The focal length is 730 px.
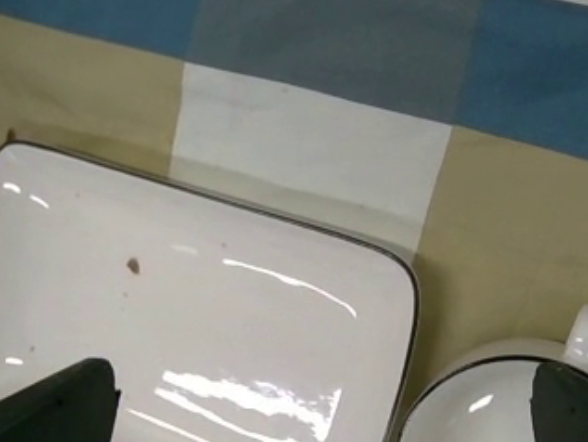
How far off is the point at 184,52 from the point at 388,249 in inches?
5.64

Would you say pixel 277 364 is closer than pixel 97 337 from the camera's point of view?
Yes

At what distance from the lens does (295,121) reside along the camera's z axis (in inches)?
14.18

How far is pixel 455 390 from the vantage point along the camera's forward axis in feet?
0.96

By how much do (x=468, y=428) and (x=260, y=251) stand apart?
128mm

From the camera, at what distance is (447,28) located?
32.5 cm

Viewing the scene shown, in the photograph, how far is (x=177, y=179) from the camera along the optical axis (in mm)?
388

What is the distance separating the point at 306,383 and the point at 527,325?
10.8cm

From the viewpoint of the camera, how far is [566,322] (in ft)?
1.02

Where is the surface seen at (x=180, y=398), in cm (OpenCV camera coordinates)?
(-5.9, 9.4, 38.2)

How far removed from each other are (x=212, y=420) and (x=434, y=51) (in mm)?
212

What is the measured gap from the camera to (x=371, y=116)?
1.133 feet

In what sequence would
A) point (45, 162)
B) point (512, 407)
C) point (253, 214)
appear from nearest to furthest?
point (512, 407), point (253, 214), point (45, 162)

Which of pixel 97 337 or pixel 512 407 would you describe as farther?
pixel 97 337

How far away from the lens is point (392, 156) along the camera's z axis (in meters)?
0.34

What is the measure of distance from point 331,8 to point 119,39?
4.59 inches

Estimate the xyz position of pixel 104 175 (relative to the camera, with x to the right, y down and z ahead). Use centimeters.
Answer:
(-9.5, -2.2, 38.1)

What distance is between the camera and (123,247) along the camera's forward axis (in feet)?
1.30

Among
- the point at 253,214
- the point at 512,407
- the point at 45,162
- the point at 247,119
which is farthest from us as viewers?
the point at 45,162

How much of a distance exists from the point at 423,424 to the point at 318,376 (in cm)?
6.6

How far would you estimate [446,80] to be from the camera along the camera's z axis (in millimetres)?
329

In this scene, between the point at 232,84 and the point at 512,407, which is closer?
the point at 512,407

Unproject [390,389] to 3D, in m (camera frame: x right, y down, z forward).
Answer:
(0.043, 0.076, 0.320)
